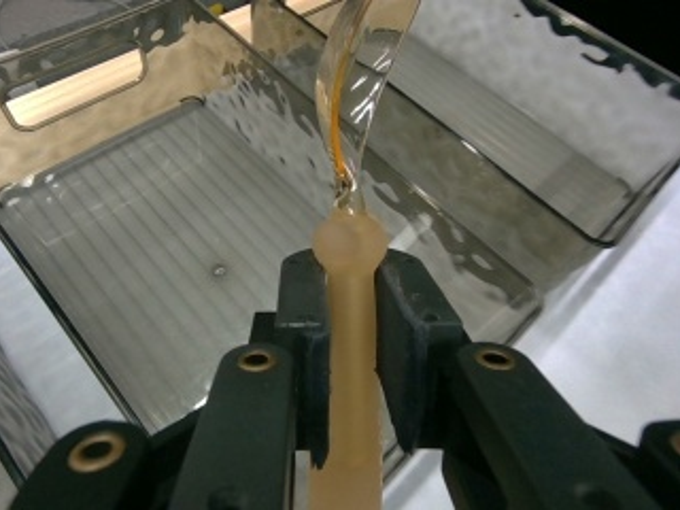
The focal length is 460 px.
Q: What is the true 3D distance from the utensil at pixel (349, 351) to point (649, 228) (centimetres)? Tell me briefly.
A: The vector from the utensil at pixel (349, 351) to point (649, 228) has a length of 31.9 centimeters.
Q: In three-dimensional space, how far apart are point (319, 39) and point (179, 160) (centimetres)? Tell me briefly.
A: A straight line from point (319, 39) to point (179, 160) would be 11.5 centimeters long.
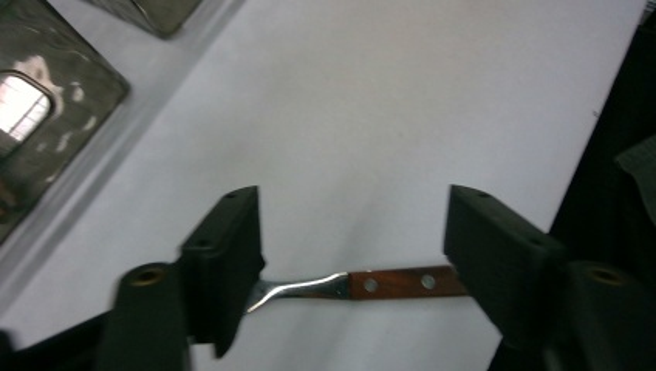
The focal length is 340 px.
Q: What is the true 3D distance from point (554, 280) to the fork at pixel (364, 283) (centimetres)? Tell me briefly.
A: The vector from point (554, 280) to the fork at pixel (364, 283) has a length of 10.0 centimeters.
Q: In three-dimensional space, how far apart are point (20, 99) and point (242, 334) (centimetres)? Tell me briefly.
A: A straight line from point (20, 99) to point (242, 334) would be 14.9 centimeters long.
